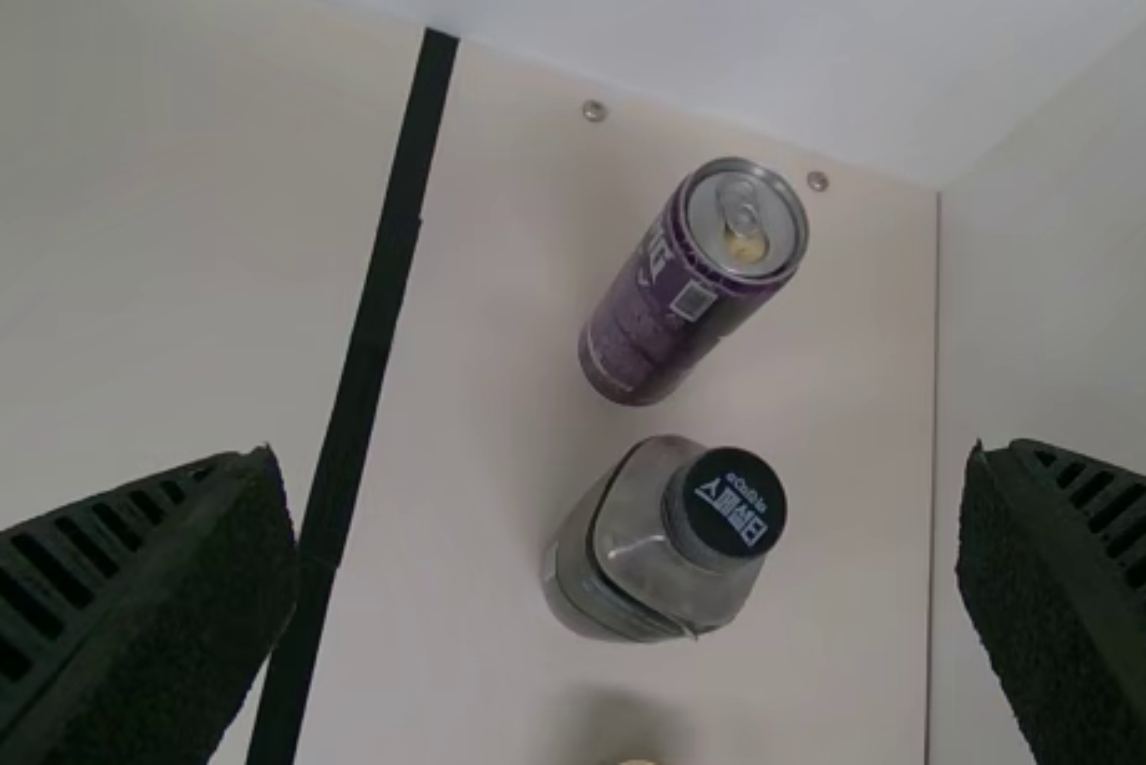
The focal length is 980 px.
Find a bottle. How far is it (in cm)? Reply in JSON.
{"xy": [646, 551], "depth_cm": 34.1}
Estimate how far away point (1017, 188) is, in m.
0.54
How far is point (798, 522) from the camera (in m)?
0.52
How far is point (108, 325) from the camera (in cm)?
42.5
